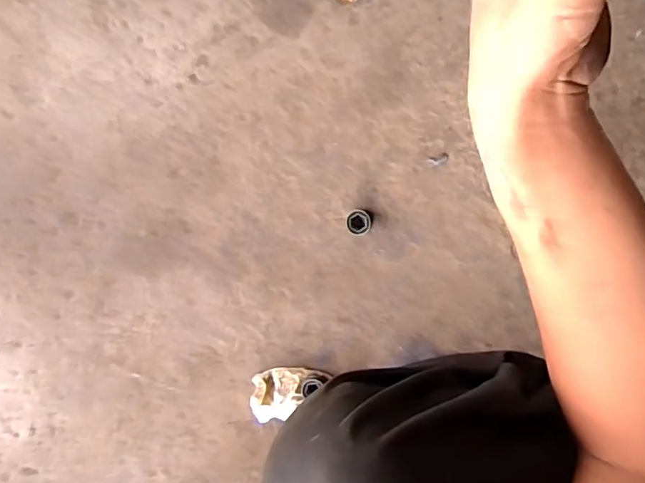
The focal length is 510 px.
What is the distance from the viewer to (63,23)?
2.139 feet

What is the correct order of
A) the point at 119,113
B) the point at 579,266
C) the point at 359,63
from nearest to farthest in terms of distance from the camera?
1. the point at 579,266
2. the point at 359,63
3. the point at 119,113

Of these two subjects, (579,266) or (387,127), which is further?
(387,127)

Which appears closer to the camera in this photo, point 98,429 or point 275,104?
point 275,104

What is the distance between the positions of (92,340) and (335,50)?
509 millimetres

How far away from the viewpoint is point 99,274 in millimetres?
698

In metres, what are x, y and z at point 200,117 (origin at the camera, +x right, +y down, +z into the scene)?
(-0.151, -0.157, 0.641)

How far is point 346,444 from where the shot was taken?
0.233 m

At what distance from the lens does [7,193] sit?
0.701 m

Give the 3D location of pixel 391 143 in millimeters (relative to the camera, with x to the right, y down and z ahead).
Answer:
(84, -120, 607)

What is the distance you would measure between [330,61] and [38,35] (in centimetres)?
38.2

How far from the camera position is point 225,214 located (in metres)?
0.647

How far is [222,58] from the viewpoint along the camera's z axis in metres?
0.627

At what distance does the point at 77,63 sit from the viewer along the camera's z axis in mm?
662

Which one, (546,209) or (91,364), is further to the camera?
(91,364)

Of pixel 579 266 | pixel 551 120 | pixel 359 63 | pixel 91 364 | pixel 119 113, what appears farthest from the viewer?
pixel 91 364

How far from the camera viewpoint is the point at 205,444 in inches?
27.43

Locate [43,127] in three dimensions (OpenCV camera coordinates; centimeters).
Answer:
(-36.4, -15.2, 68.1)

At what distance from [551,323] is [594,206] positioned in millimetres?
69

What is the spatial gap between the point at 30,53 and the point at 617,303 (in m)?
0.723

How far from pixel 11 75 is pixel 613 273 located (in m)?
0.737

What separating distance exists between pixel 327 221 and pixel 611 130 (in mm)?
337

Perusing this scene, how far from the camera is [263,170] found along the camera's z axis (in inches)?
24.92
